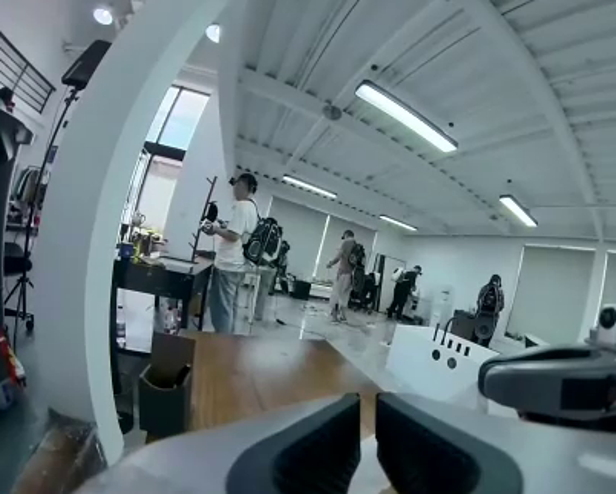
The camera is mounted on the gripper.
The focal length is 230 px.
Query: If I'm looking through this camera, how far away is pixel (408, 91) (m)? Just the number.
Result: 1.89
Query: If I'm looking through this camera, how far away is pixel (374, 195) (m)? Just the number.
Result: 4.44
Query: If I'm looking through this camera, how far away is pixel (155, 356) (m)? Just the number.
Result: 0.36
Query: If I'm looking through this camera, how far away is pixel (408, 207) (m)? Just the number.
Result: 4.39
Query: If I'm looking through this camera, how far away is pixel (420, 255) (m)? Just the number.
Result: 4.34
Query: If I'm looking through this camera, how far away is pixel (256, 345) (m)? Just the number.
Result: 0.78
